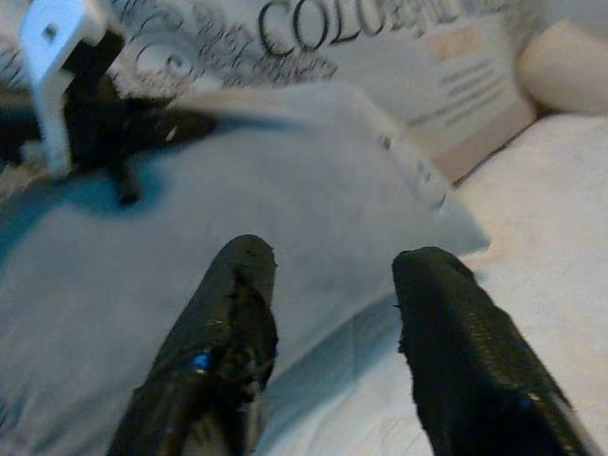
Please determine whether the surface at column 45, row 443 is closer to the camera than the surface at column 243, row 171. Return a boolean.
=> true
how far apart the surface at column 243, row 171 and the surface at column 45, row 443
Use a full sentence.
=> The vector from the surface at column 243, row 171 to the surface at column 45, row 443 has a length of 20.2 centimeters.
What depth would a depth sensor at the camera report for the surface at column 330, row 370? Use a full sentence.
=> Looking through the camera, the surface at column 330, row 370 is about 32.9 centimeters away.
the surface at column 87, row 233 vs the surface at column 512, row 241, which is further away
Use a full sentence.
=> Comparing the surface at column 87, row 233 with the surface at column 512, row 241, the object at greater depth is the surface at column 512, row 241.
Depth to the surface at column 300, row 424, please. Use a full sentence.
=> The distance between the lens and the surface at column 300, row 424 is 30.9 centimeters.
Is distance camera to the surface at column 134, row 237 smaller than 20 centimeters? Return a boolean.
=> false
